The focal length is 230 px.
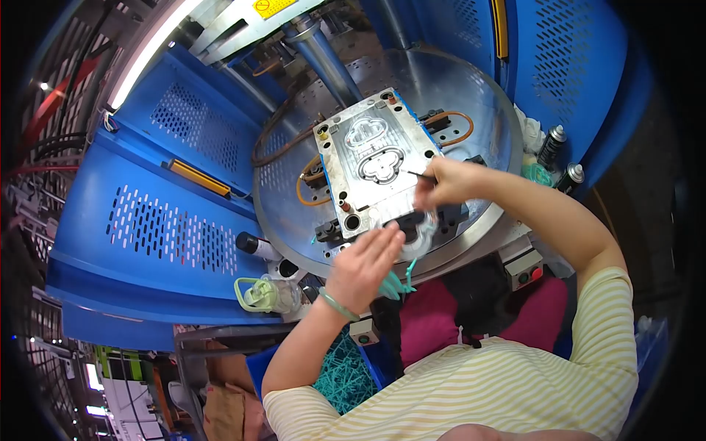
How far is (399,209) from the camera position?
412 millimetres

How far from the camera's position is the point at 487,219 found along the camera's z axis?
0.48 m

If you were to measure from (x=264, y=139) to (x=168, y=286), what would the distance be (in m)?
0.81

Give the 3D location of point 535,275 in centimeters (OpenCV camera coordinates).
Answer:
(57.5, 14.2, 48.1)

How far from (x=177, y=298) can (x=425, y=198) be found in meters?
0.69

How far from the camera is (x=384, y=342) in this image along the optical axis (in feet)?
3.49

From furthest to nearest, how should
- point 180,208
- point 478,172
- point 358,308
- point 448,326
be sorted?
1. point 180,208
2. point 448,326
3. point 358,308
4. point 478,172

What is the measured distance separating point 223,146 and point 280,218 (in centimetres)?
50.9

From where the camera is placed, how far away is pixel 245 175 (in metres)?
0.97

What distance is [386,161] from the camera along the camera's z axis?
1.497 feet

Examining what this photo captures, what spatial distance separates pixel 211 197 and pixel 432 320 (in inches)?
33.84

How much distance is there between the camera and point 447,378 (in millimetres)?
239

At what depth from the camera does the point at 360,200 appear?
45.1 cm

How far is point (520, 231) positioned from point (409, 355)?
481 mm

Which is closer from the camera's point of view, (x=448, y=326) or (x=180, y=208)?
(x=448, y=326)

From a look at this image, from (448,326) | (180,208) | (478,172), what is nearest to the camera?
(478,172)

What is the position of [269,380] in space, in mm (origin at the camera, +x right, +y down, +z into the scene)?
(-130, 266, 312)

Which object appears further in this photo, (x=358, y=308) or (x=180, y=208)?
(x=180, y=208)

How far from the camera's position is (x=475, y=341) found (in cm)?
38.9

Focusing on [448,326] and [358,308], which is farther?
[448,326]

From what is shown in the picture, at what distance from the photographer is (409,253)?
32.5 centimetres

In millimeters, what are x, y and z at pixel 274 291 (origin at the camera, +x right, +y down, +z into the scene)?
(-213, 199, 657)

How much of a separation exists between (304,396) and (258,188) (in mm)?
818
